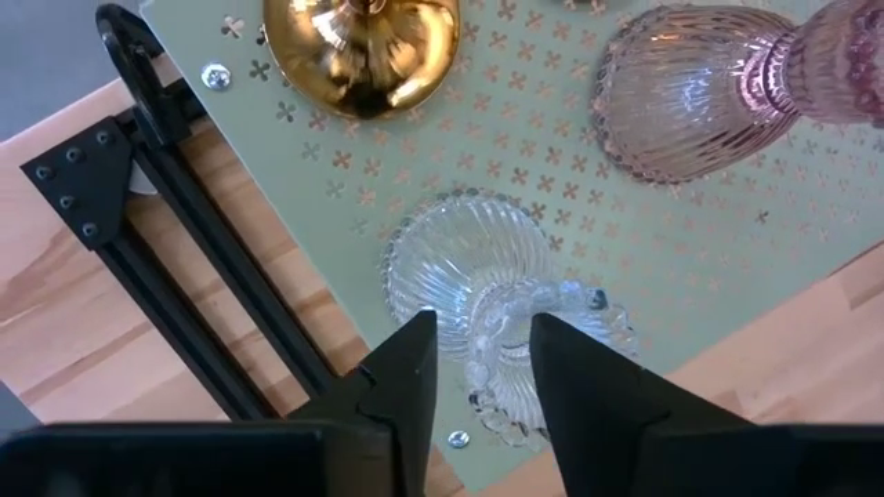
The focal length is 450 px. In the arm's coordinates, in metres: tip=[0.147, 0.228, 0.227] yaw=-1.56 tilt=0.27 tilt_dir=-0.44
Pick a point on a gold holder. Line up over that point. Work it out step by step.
Gold holder: at (363, 50)
Spot straight below the gripper: (458, 292)
Gap right in the picture ≈ -0.031 m
Gap up in the picture ≈ 0.081 m
Picture right, in the arm's axes = (cos(yaw), sin(yaw)) = (cos(-1.56), sin(-1.56)) = (0.011, -1.000)
Picture up, in the arm's axes = (-sin(yaw), cos(yaw)) = (1.000, 0.011)
Move = gap right × picture right + gap up × picture up = -0.031 × (0.011, -1.000) + 0.081 × (1.000, 0.011) = (0.081, 0.032) m
New position = tip + move = (0.147, 0.228) + (0.081, 0.032) = (0.228, 0.260) m
Distance to move = √(0.081² + 0.032²) = 0.087 m
Lined up before moving (within 0.02 m)? 0.087 ≥ 0.02, so no
